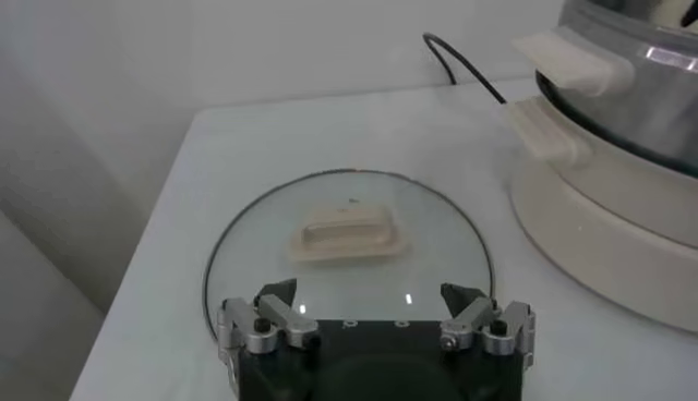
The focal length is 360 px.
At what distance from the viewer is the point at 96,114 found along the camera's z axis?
57.5cm

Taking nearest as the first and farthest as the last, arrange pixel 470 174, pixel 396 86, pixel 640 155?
pixel 640 155, pixel 470 174, pixel 396 86

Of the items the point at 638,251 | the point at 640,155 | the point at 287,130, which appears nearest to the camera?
the point at 640,155

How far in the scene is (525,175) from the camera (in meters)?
0.376

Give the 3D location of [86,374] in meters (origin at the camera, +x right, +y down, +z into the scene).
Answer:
(-0.221, 0.144, 0.297)

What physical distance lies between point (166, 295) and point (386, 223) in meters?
0.223

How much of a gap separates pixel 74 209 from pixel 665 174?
2.853 ft

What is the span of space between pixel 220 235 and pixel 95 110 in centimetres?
36.7

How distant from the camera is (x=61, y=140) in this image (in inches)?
23.33

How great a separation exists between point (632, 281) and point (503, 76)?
1.516 ft

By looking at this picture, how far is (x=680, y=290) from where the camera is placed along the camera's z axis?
0.894 ft

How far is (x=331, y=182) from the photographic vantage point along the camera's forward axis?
1.461ft

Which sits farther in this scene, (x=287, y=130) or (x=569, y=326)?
(x=287, y=130)

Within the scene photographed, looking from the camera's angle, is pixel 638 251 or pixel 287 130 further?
pixel 287 130

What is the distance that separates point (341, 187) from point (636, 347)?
317 mm

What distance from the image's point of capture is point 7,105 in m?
0.544

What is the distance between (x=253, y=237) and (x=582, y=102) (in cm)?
32.7

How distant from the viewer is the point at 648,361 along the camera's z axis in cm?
28.2

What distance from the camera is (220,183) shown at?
1.499 feet

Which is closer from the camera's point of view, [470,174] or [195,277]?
[195,277]

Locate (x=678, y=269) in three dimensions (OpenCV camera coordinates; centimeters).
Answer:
(24.5, 5.0, 26.5)

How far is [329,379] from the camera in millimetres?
127

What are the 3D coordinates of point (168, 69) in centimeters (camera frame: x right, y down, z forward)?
(-28.0, -20.4, 54.6)
